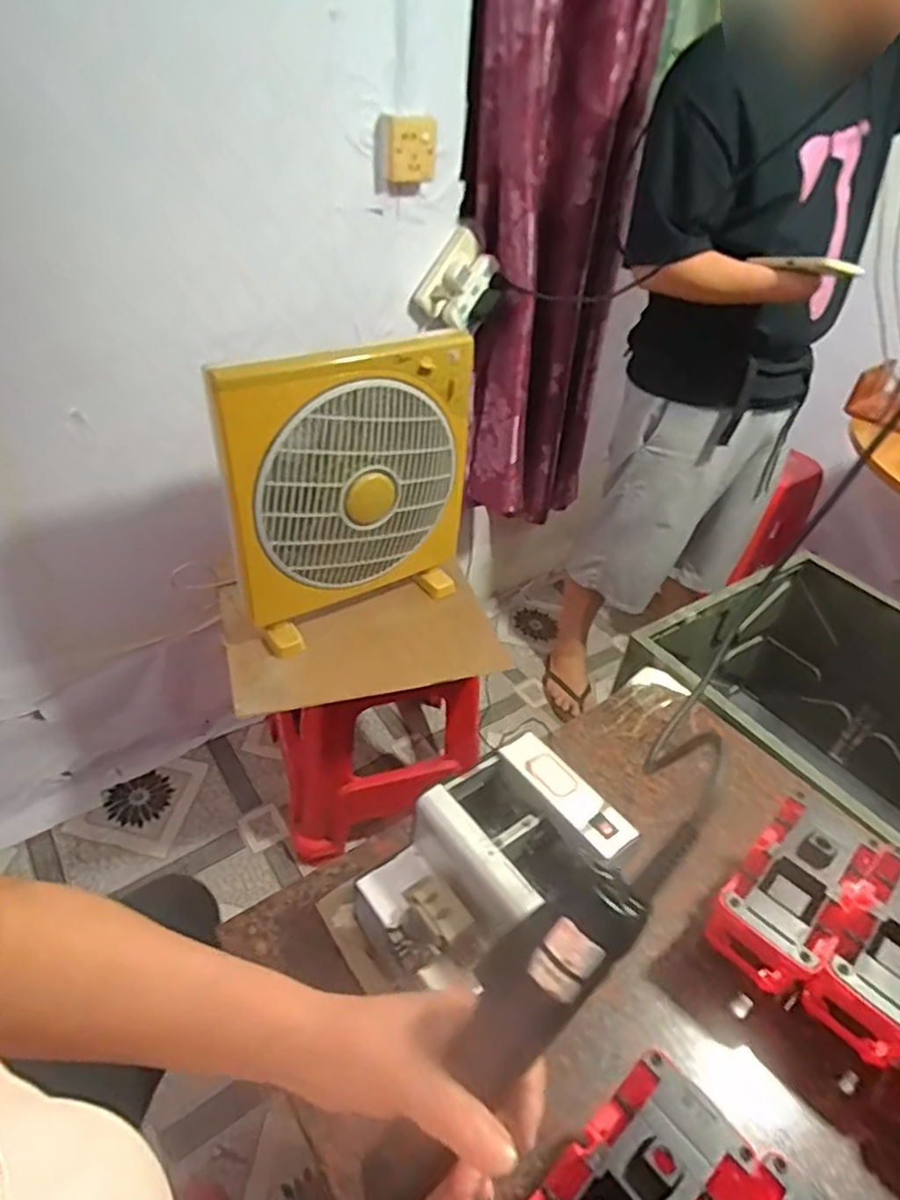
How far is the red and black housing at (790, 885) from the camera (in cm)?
55.9
